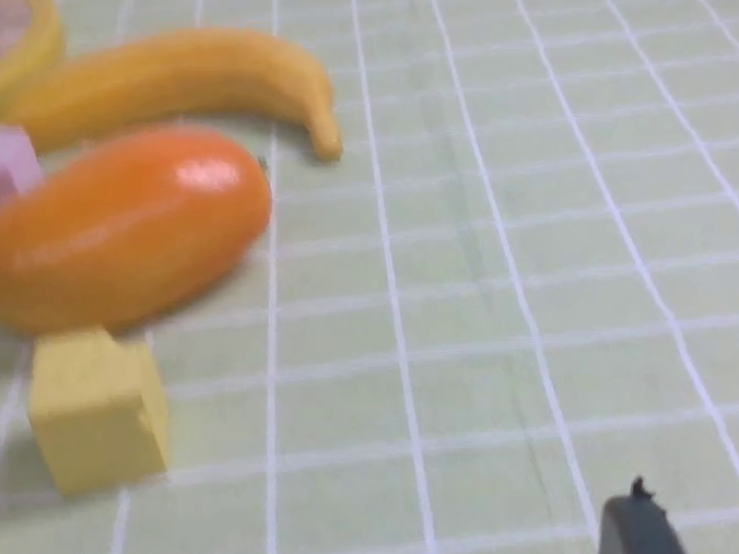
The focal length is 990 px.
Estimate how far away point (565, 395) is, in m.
0.335
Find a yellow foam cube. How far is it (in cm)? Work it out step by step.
Position in the image: (97, 403)
Opposite edges: (80, 331), (114, 487)
Size in the image = √((114 - 80)² + (487 - 331)²) = 160 px
True size ≈ 5.3 cm
Distance = focal length × true size / size in the image = 990 × 5.3 / 160 = 32.8 cm
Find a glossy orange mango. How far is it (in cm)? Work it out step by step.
Position in the image: (102, 248)
Opposite edges: (71, 164), (164, 312)
Size in the image = √((164 - 71)² + (312 - 164)²) = 175 px
True size ≈ 6.7 cm
Distance = focal length × true size / size in the image = 990 × 6.7 / 175 = 37.9 cm
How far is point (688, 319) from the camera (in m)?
0.356
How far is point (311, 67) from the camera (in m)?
0.488
